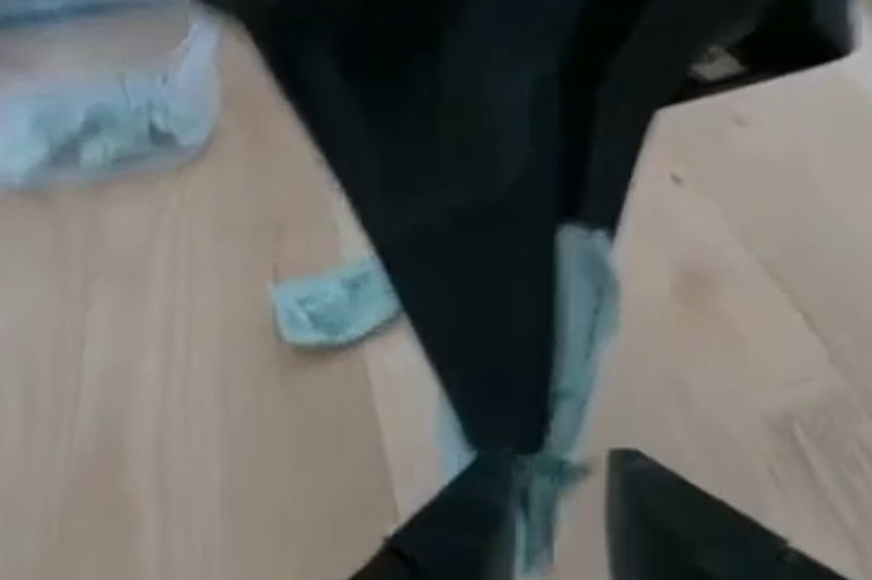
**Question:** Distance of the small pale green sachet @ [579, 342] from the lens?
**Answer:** 4.6 in

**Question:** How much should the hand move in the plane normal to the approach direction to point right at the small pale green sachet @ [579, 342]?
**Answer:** right: 0.2 in and up: 0.6 in

